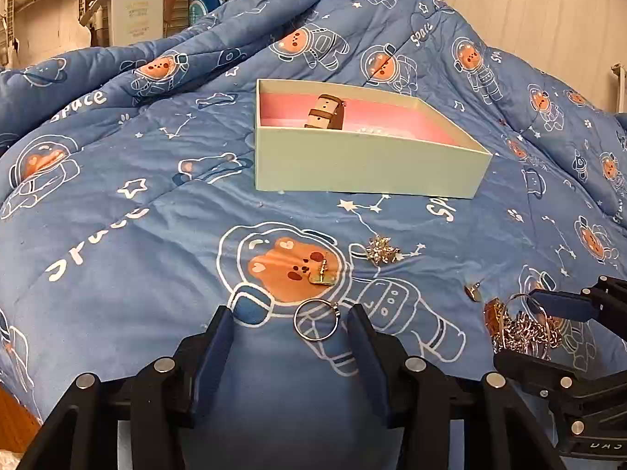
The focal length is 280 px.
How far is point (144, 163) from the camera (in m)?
0.197
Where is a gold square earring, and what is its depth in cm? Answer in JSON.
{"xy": [323, 276], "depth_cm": 14.1}
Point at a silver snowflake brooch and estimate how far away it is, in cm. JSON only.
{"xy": [381, 248], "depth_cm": 16.2}
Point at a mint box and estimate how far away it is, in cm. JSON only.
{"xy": [367, 163], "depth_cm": 18.9}
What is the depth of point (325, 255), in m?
0.153
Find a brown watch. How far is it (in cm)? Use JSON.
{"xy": [325, 112], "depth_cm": 19.2}
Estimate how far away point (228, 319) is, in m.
0.106
